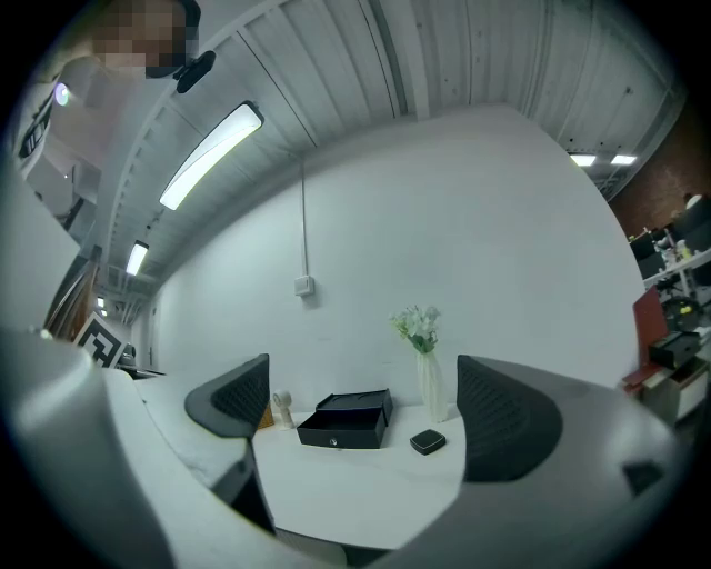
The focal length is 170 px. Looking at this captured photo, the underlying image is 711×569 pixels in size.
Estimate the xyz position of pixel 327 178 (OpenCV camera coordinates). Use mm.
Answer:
(-213, -732, 1080)

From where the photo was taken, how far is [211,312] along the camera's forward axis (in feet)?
3.901

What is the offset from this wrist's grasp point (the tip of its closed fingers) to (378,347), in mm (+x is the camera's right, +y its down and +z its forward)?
(93, 215, 547)

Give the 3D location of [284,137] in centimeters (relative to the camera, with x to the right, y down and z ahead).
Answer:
(-65.0, -129.9, 117.3)

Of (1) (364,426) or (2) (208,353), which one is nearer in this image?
(1) (364,426)

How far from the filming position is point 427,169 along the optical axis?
2.662 feet

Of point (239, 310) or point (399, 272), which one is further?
point (239, 310)

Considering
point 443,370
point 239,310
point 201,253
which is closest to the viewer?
point 443,370

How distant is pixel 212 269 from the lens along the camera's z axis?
1.370 meters

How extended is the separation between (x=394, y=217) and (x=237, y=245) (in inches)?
52.71

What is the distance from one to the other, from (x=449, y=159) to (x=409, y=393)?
1.208 m

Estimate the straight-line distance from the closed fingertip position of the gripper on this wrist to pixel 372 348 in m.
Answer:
0.600

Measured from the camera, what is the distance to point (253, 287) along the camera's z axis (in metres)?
1.030

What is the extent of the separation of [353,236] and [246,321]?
2.883 ft

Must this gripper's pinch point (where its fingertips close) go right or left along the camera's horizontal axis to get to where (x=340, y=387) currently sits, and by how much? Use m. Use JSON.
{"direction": "left", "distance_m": 0.065}

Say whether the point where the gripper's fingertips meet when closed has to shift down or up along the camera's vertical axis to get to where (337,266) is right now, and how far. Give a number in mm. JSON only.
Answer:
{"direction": "up", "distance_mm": 128}

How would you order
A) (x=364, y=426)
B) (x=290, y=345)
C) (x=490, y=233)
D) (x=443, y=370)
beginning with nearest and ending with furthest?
(x=364, y=426) → (x=443, y=370) → (x=490, y=233) → (x=290, y=345)

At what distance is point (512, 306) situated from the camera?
507 millimetres

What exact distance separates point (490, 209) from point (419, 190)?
36.5 cm

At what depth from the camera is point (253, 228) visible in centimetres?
124.4

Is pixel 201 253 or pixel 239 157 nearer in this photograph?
pixel 239 157

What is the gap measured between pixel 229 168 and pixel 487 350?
247.7 centimetres

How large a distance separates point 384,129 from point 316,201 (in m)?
0.836

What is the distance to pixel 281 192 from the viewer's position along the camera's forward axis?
1246 millimetres

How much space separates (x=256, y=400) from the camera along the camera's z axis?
0.211ft

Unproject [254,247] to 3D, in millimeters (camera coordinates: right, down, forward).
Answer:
(-778, -259, 1156)

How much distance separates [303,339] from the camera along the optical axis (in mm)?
783
